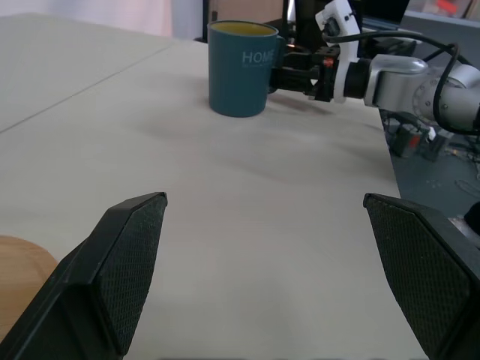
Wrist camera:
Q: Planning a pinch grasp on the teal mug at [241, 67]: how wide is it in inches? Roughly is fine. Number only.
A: 3
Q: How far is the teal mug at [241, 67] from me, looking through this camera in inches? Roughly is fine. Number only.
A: 13
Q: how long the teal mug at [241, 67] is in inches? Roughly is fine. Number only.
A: 5
